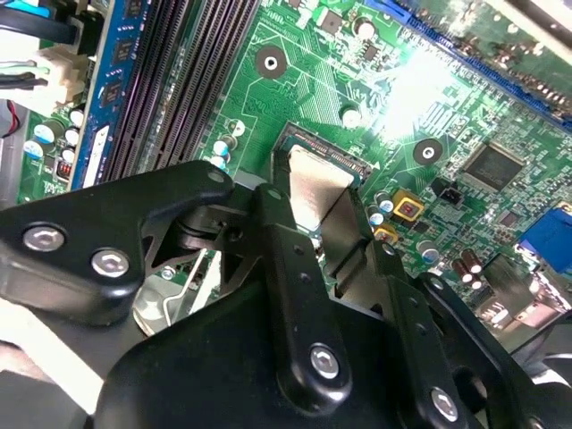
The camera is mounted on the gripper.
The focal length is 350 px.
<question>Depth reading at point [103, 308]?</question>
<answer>Point [103, 308] has a depth from the camera of 6.2 centimetres.</answer>
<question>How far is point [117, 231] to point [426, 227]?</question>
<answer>The 3D distance between point [117, 231] and point [426, 227] comes to 14.2 centimetres.</answer>
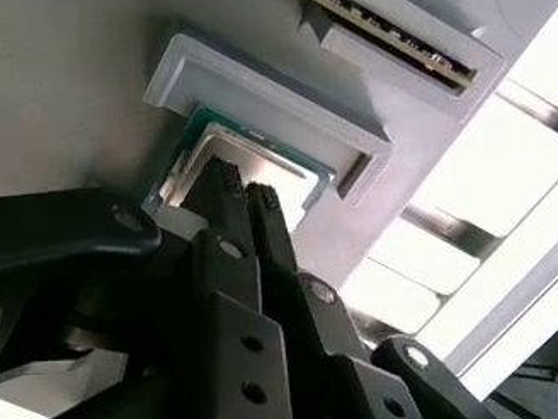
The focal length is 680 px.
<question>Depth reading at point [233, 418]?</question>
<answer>Point [233, 418] has a depth from the camera of 7.6 centimetres.</answer>
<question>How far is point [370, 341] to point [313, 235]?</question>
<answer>The 3D distance between point [370, 341] and point [313, 235] comes to 4.9 centimetres.</answer>
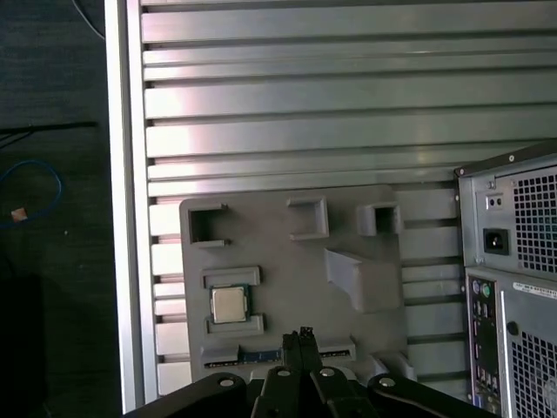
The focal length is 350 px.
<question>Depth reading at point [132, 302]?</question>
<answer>Point [132, 302] has a depth from the camera of 34.5 centimetres.</answer>
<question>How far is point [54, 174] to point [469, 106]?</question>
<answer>The 3D distance between point [54, 174] and point [469, 106] comes to 129.2 centimetres.</answer>
